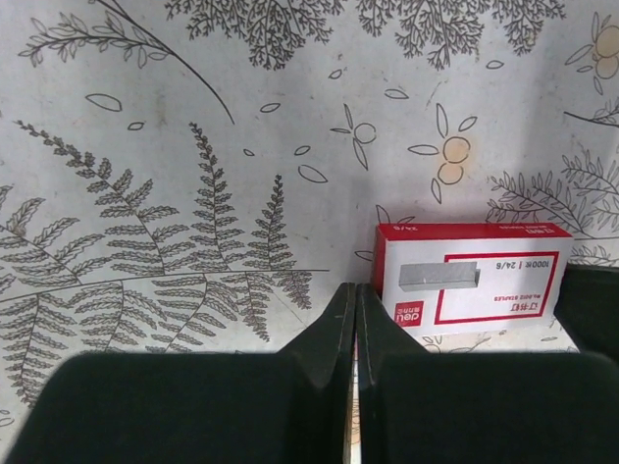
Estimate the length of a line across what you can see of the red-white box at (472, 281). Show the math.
True size ≈ 3.9 cm
Opposite edges: (472, 224), (472, 331)
Apparent size = 331 - 224 = 107 px
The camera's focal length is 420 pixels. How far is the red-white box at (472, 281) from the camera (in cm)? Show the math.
Distance = focal length * true size / apparent size = 420 * 3.9 / 107 = 15.3 cm
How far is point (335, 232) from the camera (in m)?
0.14
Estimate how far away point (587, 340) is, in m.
0.14
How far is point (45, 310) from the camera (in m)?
0.13
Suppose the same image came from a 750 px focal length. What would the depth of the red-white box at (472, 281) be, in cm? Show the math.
Distance = focal length * true size / apparent size = 750 * 3.9 / 107 = 27.3 cm
